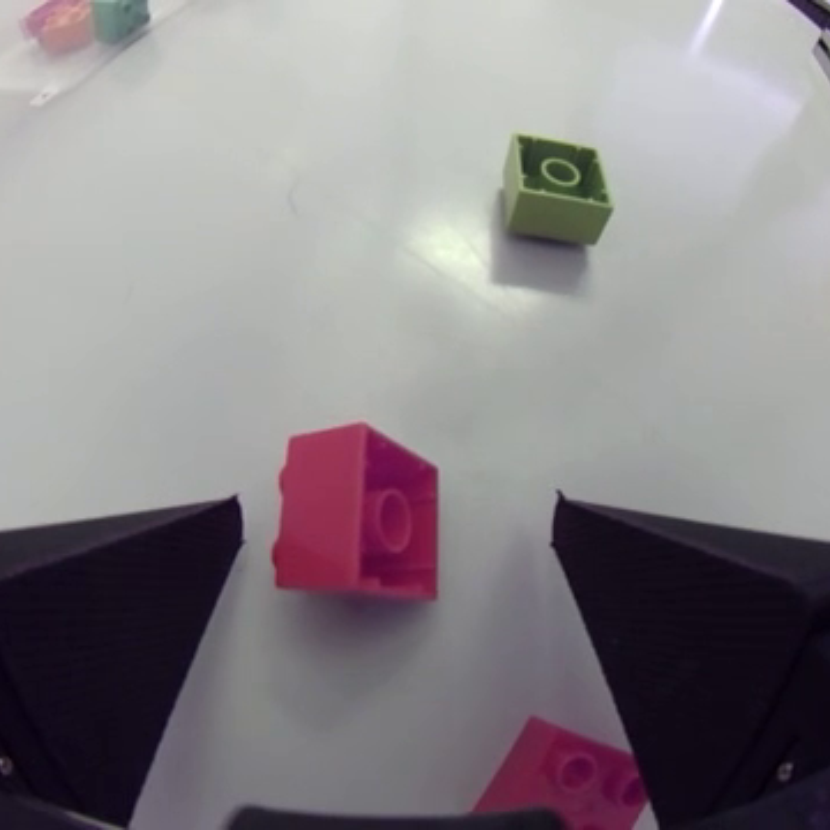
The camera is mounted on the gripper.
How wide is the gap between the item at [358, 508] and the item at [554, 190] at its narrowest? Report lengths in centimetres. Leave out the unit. 8.8
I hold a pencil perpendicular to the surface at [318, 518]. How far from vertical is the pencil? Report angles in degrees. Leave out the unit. 26
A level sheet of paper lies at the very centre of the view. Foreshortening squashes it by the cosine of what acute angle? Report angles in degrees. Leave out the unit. 23
